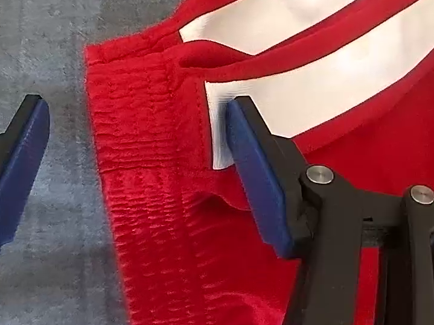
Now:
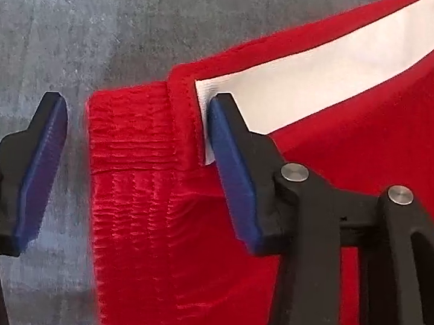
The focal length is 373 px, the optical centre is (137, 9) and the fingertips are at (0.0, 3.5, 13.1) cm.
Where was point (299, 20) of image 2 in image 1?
out of view
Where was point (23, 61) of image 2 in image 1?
[20, 23]
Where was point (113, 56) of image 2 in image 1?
[104, 7]
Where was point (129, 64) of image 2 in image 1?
[120, 12]
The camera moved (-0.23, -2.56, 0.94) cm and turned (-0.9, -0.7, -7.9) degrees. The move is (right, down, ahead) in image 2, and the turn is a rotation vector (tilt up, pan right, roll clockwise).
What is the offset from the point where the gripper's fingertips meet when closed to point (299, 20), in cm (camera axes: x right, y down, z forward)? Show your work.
In image 1: out of view, so can't triangulate
Depth ≈ 17.4 cm
Right of the camera ≈ 8.1 cm
Down from the camera ≈ 0.5 cm
Offset = (right, down, depth) − fingertips = (8.1, 0.5, 17.4) − (0.0, 3.5, 13.1) = (8.1, -3.0, 4.3) cm
Between the fingers? no
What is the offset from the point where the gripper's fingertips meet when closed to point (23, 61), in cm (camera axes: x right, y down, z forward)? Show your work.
In image 1: (20, 23)
Lens distortion: small
With the camera's turn undone = (20, 23) rotated by (0.9, 0.7, 7.9) degrees = (25, 1)
Disparity in y = 1 − 61 = -60 px
Pixels from centre = 1 − 9 = -8 px
Depth = (focal length × move down − pixels from centre × move ahead) / disparity = (373 × (-2.56) − (-8) × 0.94) / (-60) = (-954.88 − (-7.52)) / (-60) = -947.36 / (-60) = 15.8 cm
Right of the camera ≈ -5.0 cm
Down from the camera ≈ 2.3 cm
Offset = (right, down, depth) − fingertips = (-5.0, 2.3, 15.8) − (0.0, 3.5, 13.1) = (-5.0, -1.2, 2.7) cm
Between the fingers? no
